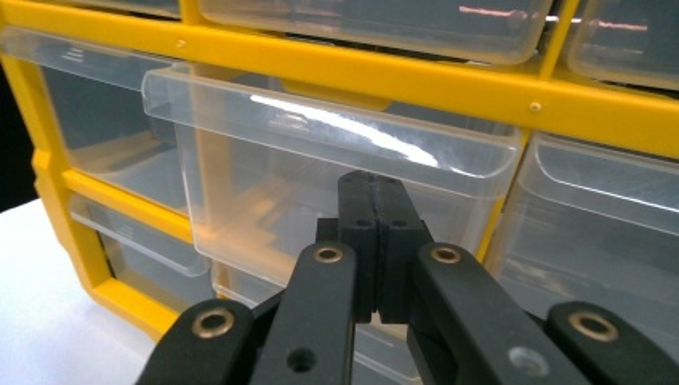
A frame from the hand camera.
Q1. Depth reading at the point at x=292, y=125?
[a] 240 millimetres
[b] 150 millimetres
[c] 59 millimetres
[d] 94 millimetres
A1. d

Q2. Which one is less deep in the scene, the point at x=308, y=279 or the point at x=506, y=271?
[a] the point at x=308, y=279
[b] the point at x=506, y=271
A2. a

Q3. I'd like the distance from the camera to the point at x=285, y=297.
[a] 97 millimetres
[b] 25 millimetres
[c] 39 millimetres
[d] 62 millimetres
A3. d

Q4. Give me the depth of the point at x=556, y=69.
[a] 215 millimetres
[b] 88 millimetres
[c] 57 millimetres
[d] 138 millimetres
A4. b

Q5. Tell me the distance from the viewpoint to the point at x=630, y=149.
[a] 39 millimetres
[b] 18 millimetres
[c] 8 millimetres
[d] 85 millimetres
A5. d

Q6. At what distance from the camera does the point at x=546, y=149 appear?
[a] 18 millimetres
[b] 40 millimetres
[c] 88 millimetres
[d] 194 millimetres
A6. c

